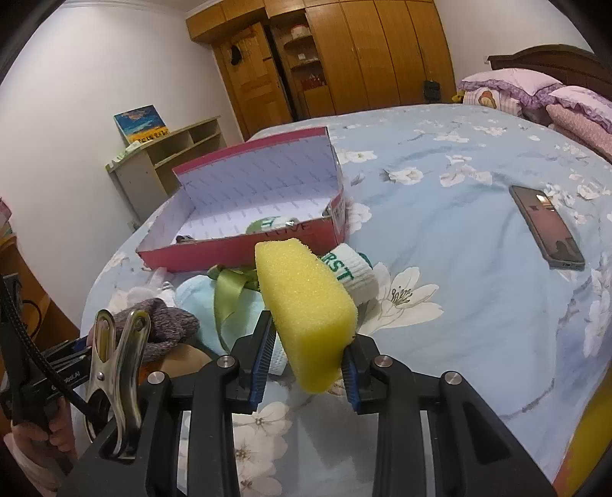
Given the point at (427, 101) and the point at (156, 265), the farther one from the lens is the point at (427, 101).
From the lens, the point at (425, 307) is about 6.1 inches away.
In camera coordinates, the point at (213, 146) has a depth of 79.2 inches.
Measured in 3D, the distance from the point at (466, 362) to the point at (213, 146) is 96.1 inches.
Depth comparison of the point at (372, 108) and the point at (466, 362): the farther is the point at (372, 108).
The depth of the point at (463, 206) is 9.1 inches.
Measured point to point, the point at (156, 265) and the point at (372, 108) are 115.0 inches apart.
